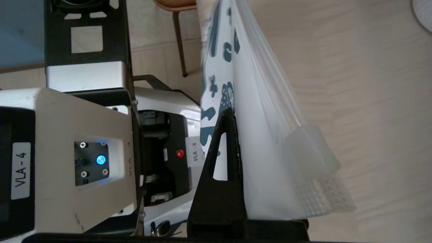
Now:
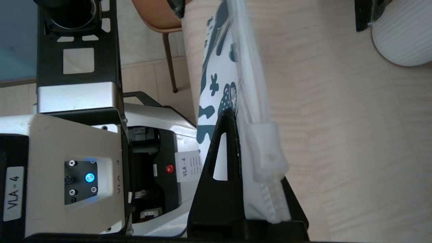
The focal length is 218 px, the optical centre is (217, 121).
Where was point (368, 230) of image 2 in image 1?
[399, 219]
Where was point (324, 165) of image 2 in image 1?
[352, 148]
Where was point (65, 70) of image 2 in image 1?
[73, 49]
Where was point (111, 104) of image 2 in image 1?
[121, 85]
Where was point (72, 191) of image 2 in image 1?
[84, 173]
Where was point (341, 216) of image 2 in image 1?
[370, 203]
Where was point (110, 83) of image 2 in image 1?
[120, 62]
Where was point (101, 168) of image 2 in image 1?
[112, 150]
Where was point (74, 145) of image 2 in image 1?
[84, 123]
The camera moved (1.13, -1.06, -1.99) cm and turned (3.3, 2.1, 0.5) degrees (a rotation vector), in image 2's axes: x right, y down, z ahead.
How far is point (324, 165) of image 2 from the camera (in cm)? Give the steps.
Same point in image 1: (352, 148)
Lens distortion: small
Corrected for the turn = (352, 148) rotated by (-3.3, -2.1, -0.5) degrees = (343, 159)
Parallax in x = 343 - 324 = 19 px
Pixels from centre = 343 - 217 = 126 px
Depth = (focal length * move right - pixels from centre * move ahead) / parallax = (218 * 1.13 - 126 * (-1.99)) / 19 = (246.34 - (-250.74)) / 19 = 497.08 / 19 = 26.2 cm
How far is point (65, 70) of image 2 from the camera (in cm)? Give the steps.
Same point in image 1: (73, 49)
Lens distortion: small
Corrected for the turn = (73, 49) rotated by (-3.3, -2.1, -0.5) degrees = (63, 62)
Parallax in y = 62 - 70 = -8 px, too small to triangulate
Depth by eye: about 43.9 cm
